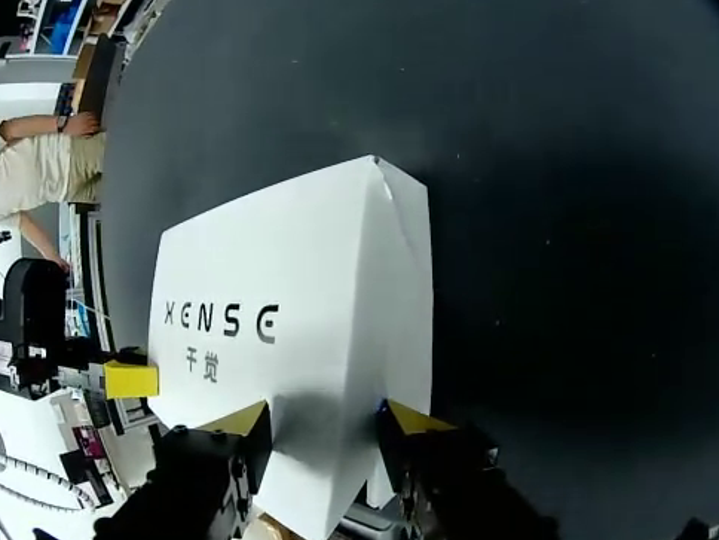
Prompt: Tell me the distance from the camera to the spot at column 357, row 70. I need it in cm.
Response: 15

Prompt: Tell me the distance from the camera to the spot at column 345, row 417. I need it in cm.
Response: 9

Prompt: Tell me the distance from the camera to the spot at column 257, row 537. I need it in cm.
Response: 89

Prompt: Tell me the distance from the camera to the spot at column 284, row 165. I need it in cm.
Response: 19

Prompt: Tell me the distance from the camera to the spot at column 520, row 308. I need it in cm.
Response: 12

